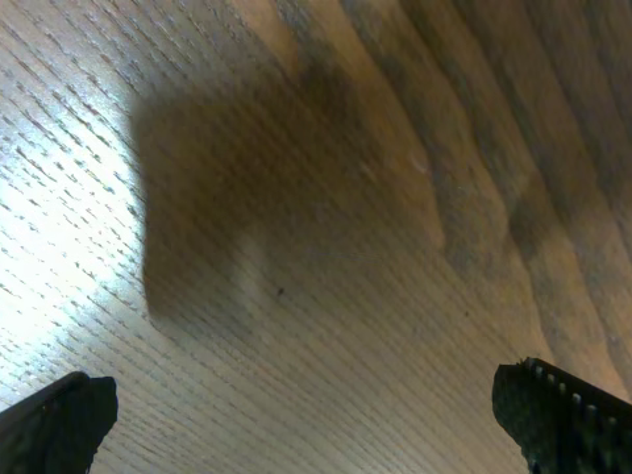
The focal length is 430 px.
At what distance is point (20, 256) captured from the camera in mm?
105

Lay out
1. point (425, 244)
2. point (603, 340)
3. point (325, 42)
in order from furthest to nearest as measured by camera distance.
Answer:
point (603, 340), point (425, 244), point (325, 42)

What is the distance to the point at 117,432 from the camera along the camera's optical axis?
133mm

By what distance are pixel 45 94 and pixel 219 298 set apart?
6.4cm

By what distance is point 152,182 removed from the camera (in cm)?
10.2

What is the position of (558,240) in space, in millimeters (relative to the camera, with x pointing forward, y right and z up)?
(124, 69, -1)

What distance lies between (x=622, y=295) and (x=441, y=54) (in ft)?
0.317

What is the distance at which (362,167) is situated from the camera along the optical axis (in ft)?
0.351

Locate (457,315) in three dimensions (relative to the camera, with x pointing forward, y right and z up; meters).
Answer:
(0.130, 0.042, -0.024)

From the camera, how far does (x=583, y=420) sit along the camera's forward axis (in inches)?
2.97

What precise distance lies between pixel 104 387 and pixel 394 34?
11.8 centimetres

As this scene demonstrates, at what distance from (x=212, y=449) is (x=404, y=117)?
12.0 cm

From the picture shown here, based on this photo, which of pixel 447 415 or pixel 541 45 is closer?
pixel 541 45

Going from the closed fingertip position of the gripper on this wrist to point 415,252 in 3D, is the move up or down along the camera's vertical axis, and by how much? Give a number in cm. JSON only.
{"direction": "up", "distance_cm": 3.0}

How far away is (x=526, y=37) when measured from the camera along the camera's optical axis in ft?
0.325

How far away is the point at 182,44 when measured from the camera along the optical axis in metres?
0.090

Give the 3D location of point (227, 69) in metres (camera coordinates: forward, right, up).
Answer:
(0.093, -0.020, 0.037)

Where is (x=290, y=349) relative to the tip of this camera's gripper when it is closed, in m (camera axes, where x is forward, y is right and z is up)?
(0.032, -0.003, 0.000)

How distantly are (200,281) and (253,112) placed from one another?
0.047 metres

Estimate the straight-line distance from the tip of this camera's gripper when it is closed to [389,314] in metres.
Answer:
0.042

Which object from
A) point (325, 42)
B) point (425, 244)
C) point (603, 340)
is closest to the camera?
point (325, 42)

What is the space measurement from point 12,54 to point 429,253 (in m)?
0.109

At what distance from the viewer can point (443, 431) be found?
0.495 feet

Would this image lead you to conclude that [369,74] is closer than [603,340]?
Yes

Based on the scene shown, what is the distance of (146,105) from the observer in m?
0.094

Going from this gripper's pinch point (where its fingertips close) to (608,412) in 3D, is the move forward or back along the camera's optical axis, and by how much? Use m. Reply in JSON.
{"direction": "back", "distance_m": 0.024}

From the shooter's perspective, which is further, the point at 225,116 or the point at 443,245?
the point at 443,245
